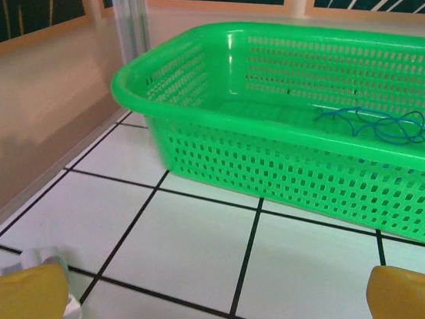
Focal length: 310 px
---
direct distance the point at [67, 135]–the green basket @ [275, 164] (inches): 12
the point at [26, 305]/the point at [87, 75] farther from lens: point at [87, 75]
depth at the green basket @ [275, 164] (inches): 9
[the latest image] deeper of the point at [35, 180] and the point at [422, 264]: point at [35, 180]
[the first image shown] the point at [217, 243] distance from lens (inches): 9
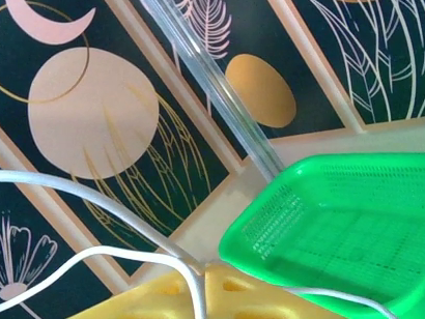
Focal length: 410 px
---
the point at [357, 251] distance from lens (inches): 25
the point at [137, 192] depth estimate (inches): 32
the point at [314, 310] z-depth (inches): 3
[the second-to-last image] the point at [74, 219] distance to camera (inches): 10
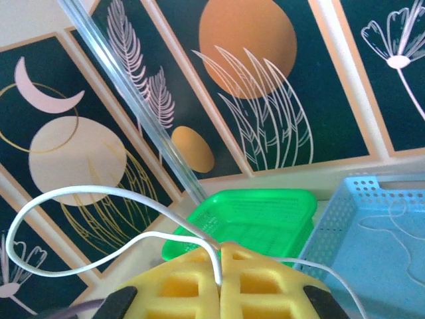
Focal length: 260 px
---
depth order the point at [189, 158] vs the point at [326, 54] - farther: point at [189, 158]
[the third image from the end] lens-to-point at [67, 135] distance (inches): 16
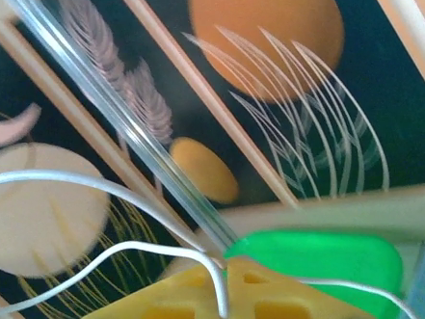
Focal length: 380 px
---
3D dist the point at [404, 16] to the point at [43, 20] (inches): 27
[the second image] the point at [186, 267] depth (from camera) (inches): 3
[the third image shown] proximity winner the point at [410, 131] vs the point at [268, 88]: point at [410, 131]
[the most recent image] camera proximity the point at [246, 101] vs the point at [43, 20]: point at [246, 101]
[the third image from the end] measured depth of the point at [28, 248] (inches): 27
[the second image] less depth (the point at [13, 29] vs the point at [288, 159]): point at [13, 29]
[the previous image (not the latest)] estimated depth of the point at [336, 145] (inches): 22
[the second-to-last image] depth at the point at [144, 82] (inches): 32
